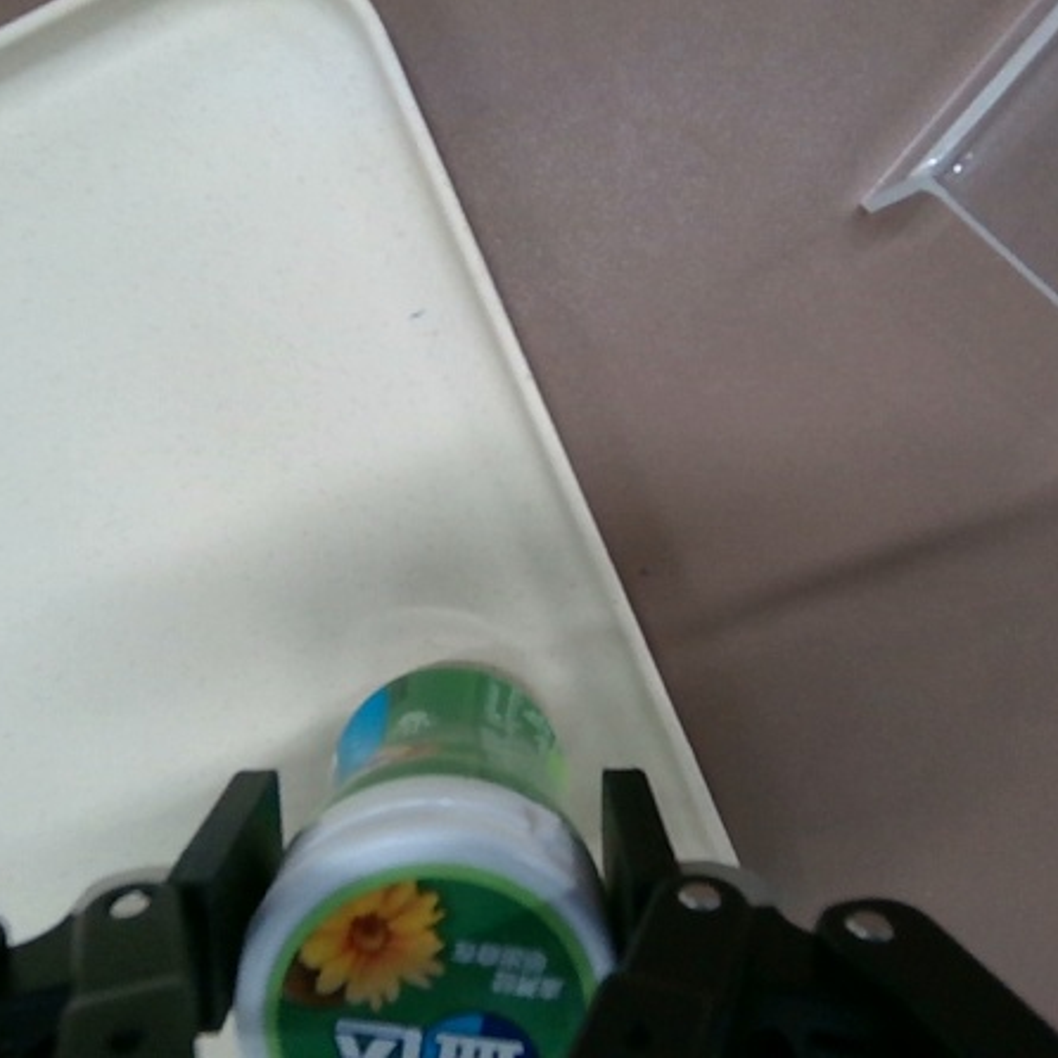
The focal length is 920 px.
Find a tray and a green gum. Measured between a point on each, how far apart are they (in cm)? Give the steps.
Tray: pixel (46, 515), depth ≈ 21.2 cm
Green gum: pixel (440, 881), depth ≈ 12.0 cm
Offset across the image ≈ 10.8 cm
Depth offset = 21.2 - 12.0 = 9.2 cm
Distance = sqrt(offset across the image^2 + depth offset^2) = sqrt(10.8^2 + 9.2^2) = 14.2 cm
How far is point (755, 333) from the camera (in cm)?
19.8
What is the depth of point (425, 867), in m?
0.119
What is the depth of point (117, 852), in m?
0.221
